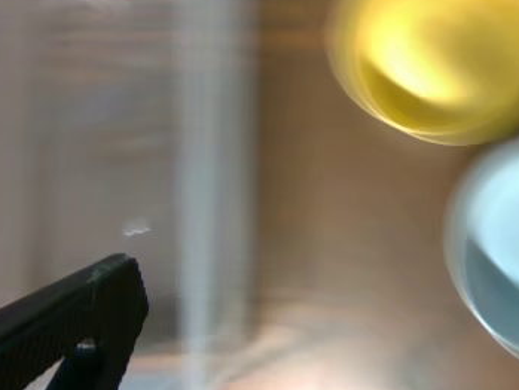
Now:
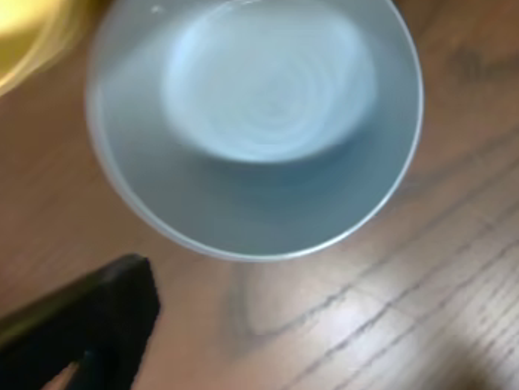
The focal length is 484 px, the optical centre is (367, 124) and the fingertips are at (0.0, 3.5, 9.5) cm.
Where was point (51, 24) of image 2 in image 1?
[474, 122]
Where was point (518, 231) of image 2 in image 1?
out of view
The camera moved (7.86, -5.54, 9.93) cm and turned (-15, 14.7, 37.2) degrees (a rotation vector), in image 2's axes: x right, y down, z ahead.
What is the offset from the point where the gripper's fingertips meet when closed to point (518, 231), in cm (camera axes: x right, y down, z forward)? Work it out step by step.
In image 1: out of view, so can't triangulate
Depth by eye ≈ 23.7 cm
Right of the camera = (x - centre x) · depth / focal length = (518 - 367) · 23.7 / 484 = 7.4 cm
Down from the camera = (y - centre y) · depth / focal length = (231 - 124) · 23.7 / 484 = 5.2 cm
From the fingertips = (right, down, depth) - fingertips = (7.4, 5.2, 23.7) - (0.0, 3.5, 9.5) = (7.4, 1.7, 14.2) cm
Between the fingers? no
